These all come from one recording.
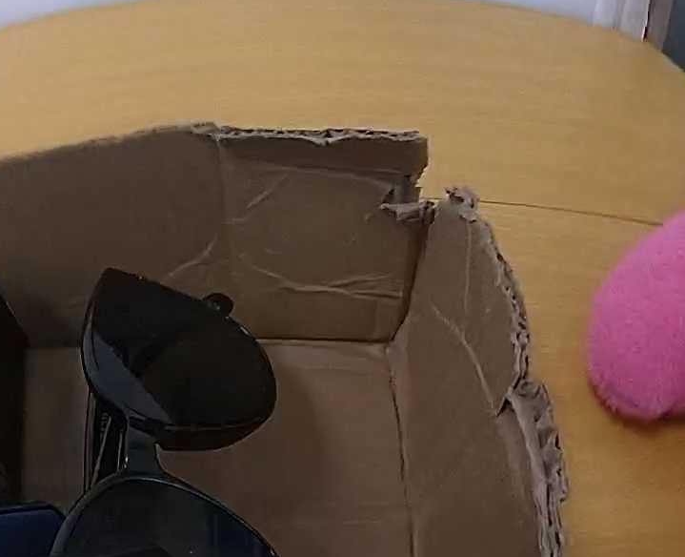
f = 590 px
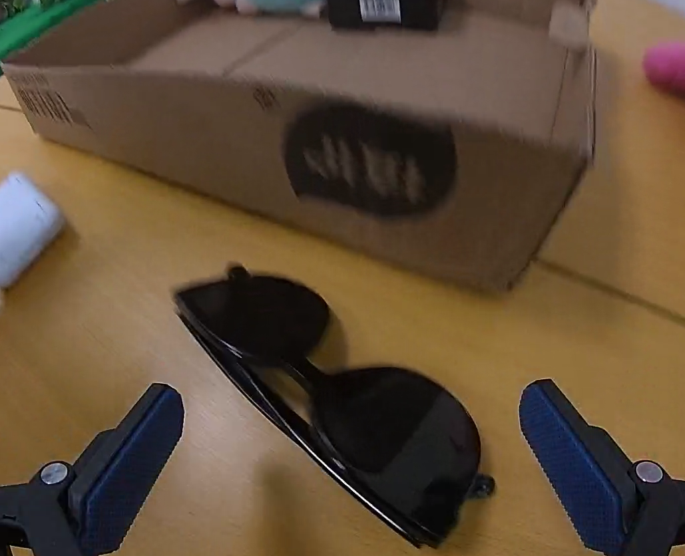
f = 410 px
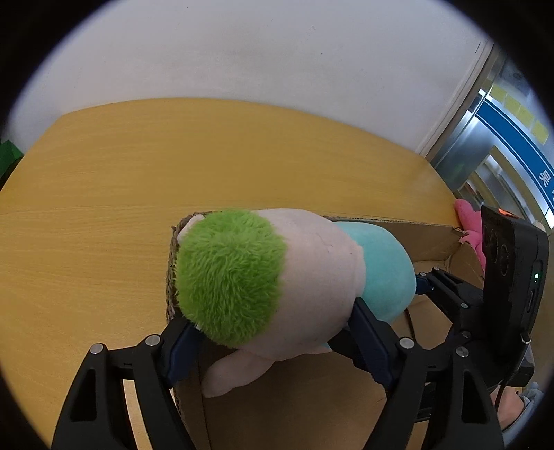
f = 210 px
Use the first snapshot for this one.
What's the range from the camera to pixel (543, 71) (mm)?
449
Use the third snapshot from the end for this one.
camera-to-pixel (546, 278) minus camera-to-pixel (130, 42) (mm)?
-187
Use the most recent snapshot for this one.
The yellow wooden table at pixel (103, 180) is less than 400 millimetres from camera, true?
Yes
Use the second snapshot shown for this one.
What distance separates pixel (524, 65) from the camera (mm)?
270
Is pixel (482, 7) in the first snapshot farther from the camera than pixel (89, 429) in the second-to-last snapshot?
Yes
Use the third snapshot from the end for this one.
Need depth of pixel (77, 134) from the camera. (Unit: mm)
331
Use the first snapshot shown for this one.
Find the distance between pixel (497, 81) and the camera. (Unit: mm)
416
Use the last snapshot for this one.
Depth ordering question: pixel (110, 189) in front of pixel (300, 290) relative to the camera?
No
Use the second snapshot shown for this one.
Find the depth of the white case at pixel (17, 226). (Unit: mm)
194
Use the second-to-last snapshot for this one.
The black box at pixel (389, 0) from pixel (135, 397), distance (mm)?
337
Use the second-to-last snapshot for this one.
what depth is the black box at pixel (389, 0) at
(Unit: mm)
283
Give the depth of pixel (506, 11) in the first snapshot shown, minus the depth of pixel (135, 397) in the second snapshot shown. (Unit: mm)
409
